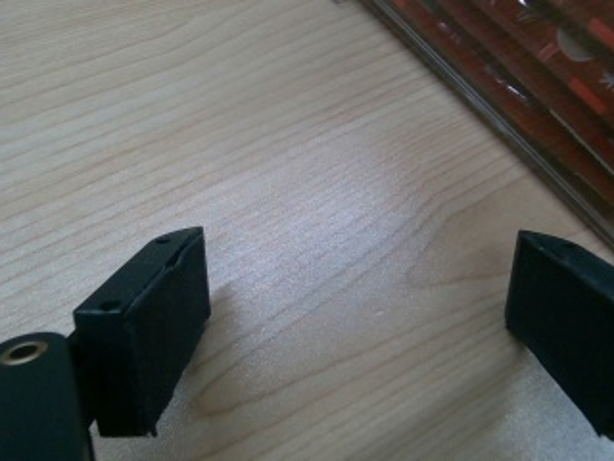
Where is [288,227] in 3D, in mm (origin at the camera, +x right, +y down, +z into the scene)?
(-5, -1, 119)

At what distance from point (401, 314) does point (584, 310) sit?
1.75 inches

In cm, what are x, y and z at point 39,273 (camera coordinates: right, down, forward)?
(-7.1, 1.2, 11.3)

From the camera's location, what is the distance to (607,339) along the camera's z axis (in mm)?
64

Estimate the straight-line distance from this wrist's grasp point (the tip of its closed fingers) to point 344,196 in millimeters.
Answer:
20

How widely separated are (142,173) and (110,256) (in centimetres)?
2.8

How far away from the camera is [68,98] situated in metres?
0.143

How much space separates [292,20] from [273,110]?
47 mm

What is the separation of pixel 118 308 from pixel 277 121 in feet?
0.295

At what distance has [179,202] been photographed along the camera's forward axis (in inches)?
4.83

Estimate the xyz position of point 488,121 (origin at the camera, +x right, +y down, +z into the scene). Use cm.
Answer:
(6.0, -3.6, 13.5)

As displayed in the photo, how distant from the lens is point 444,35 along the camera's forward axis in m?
0.143

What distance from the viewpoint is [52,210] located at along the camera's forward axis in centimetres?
12.2

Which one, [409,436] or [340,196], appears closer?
[409,436]

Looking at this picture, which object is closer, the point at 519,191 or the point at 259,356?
the point at 259,356

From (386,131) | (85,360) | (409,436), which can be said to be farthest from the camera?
(386,131)

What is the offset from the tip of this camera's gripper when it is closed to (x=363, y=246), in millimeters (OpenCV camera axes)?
(3, -3, 2)

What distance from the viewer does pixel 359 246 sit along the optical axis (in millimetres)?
116

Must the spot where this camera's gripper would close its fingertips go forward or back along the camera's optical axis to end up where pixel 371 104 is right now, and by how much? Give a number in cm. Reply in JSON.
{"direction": "forward", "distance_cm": 2.7}

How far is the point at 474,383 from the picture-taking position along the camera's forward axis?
0.099 m

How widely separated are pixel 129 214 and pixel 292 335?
0.059 m

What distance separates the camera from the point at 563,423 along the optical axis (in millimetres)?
95

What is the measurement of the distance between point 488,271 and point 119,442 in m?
0.097

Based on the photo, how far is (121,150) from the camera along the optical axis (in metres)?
0.132

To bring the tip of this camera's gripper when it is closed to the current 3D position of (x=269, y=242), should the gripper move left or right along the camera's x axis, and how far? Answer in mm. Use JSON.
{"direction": "left", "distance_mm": 23}

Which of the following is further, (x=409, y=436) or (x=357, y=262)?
(x=357, y=262)

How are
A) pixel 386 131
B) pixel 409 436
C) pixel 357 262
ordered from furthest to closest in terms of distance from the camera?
pixel 386 131
pixel 357 262
pixel 409 436
